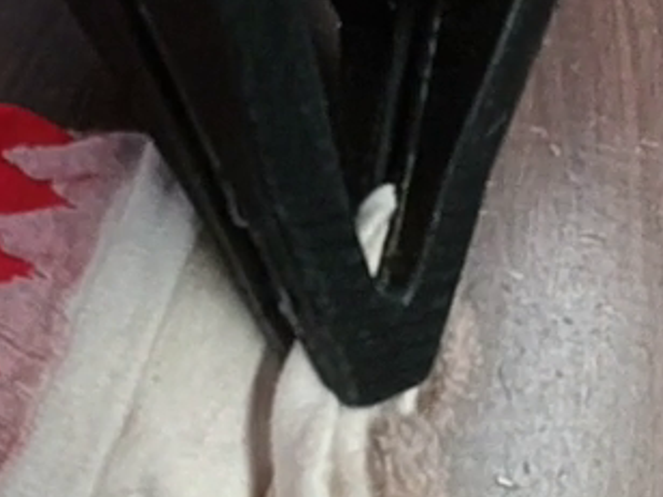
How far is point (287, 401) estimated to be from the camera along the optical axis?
0.095m

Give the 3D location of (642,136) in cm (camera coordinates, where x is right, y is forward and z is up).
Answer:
(6.6, 14.2, 2.3)

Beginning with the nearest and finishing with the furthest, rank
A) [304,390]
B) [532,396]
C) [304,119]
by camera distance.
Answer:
[304,119] < [304,390] < [532,396]

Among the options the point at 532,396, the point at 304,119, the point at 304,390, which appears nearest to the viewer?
the point at 304,119

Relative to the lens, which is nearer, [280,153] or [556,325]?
[280,153]

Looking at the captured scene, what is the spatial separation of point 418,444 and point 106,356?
0.046 m

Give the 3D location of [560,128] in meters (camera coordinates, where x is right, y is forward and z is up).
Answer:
(0.047, 0.141, 0.024)

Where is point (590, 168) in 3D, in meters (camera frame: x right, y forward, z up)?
(0.052, 0.137, 0.015)

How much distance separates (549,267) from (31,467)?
0.093 m

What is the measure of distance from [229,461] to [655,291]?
0.084 m

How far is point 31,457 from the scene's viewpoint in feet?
0.316

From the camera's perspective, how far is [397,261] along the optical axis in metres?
0.096

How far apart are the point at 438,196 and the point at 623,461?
0.061 m

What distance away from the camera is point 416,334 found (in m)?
0.097

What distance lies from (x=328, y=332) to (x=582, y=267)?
0.202 ft

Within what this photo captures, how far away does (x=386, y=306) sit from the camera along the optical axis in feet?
0.303

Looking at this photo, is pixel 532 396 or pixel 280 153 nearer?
pixel 280 153

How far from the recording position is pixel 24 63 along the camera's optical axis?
0.439 ft

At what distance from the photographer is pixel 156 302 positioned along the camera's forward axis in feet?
0.346

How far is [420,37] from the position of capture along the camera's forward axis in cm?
9.5

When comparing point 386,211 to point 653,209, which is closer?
point 386,211

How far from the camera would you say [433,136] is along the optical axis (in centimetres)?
9.4

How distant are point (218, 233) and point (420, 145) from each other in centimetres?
2.9
